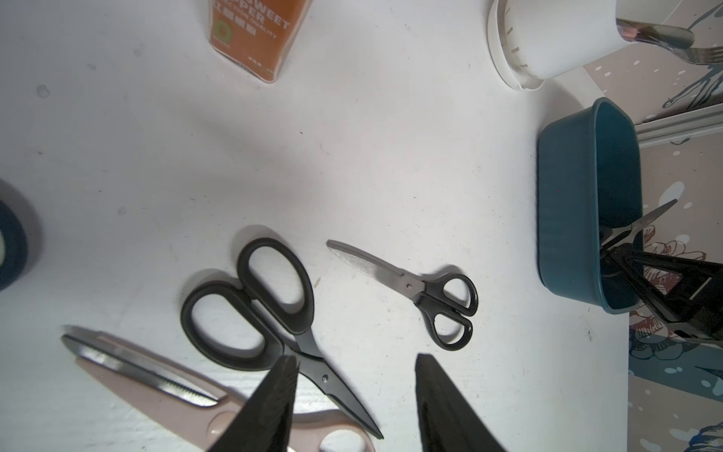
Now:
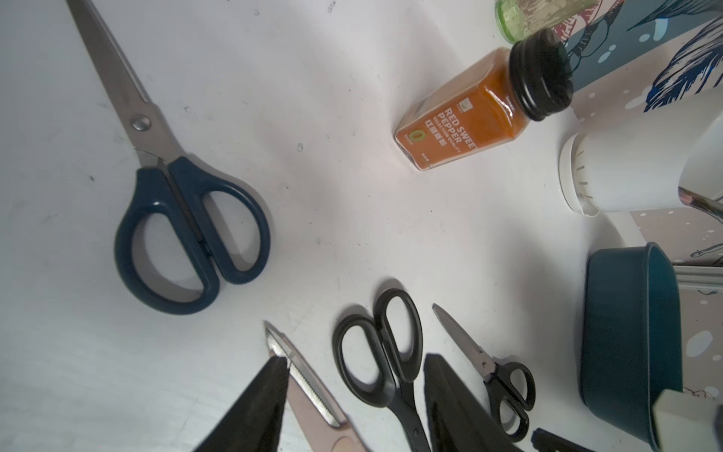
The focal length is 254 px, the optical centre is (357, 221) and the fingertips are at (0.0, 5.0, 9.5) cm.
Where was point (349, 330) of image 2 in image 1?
[201, 302]
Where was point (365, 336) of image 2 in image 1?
[228, 302]
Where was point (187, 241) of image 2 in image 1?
out of view
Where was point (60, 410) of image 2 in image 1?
out of view
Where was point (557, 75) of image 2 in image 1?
out of view
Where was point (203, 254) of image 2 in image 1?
out of view
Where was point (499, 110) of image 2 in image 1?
out of view
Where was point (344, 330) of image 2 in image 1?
[191, 304]
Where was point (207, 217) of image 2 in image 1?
out of view
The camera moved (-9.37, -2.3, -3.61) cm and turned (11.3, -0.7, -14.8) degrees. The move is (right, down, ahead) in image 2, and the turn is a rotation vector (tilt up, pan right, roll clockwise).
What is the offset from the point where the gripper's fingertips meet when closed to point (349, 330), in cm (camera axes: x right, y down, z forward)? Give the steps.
Match in image 1: (201, 302)
Lens distortion: small
Without the rotation = (201, 302) rotated by (-11.3, 0.7, 14.8) degrees = (171, 313)
Disparity in x = 171 - 349 = -178 px
Pixels from centre = 171 - 357 = -186 px
Depth = (focal length * move right - pixels from centre * move ahead) / disparity = (254 * (-9.37) - (-186) * (-3.61)) / (-178) = (-2379.98 - 671.46) / (-178) = -3051.44 / (-178) = 17.1 cm
Right of the camera ≈ -0.5 cm
Down from the camera ≈ 6.9 cm
Offset = (right, down, depth) - fingertips = (-0.5, 6.9, 17.1) - (0.0, 5.0, 9.5) = (-0.5, 1.9, 7.6) cm
Between the fingers? no
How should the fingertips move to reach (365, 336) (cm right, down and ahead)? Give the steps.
Match in image 1: (228, 302)
Lens distortion: small
Without the rotation = (228, 302) rotated by (-11.3, 0.7, 14.8) degrees = (198, 321)
Disparity in x = 198 - 365 = -167 px
Pixels from centre = 198 - 357 = -159 px
Depth = (focal length * move right - pixels from centre * move ahead) / disparity = (254 * (-9.37) - (-159) * (-3.61)) / (-167) = (-2379.98 - 573.99) / (-167) = -2953.97 / (-167) = 17.7 cm
Right of the camera ≈ 0.5 cm
Down from the camera ≈ 7.5 cm
Offset = (right, down, depth) - fingertips = (0.5, 7.5, 17.7) - (0.0, 5.0, 9.5) = (0.5, 2.5, 8.2) cm
Between the fingers? no
